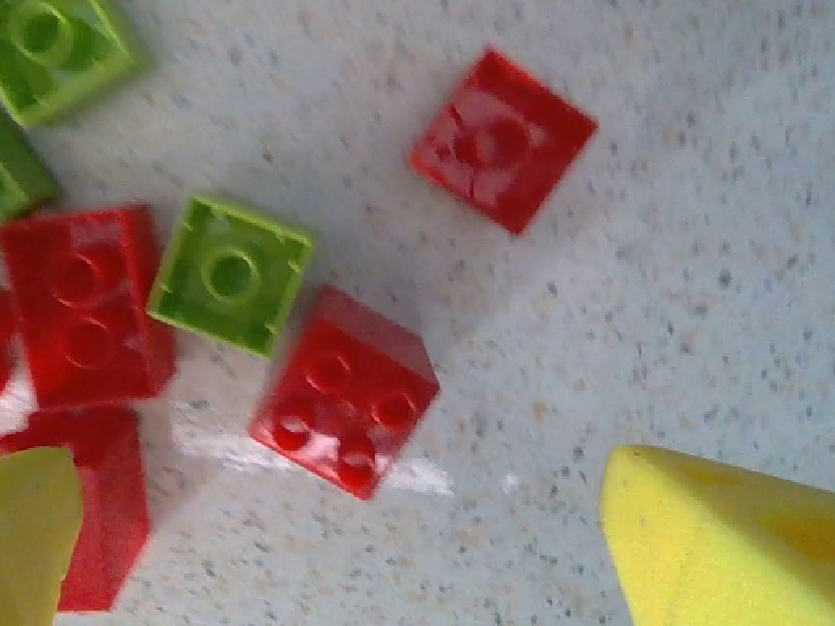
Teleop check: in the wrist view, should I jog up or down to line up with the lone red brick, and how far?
up by 2.9 centimeters
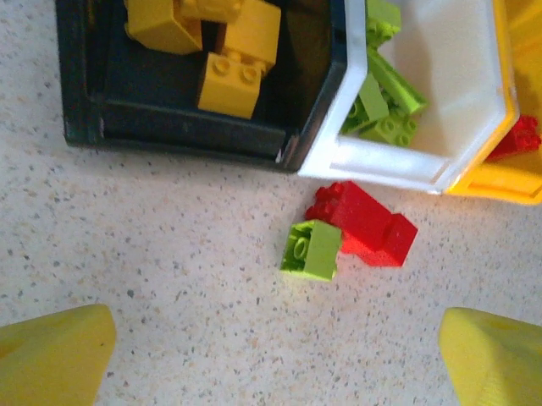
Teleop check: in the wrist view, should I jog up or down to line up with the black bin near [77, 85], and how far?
up by 5.5 centimeters
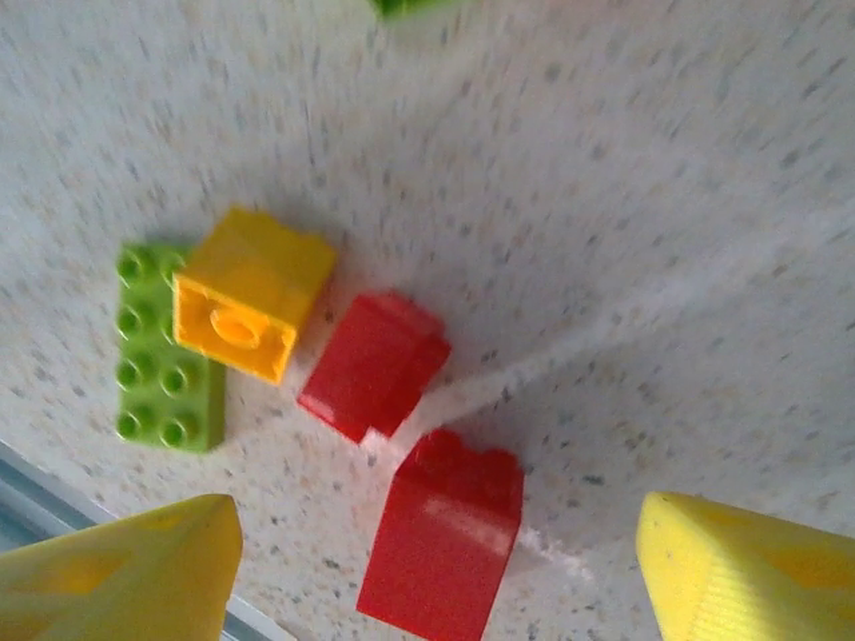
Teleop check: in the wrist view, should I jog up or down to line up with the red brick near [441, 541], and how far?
down by 2.7 centimeters
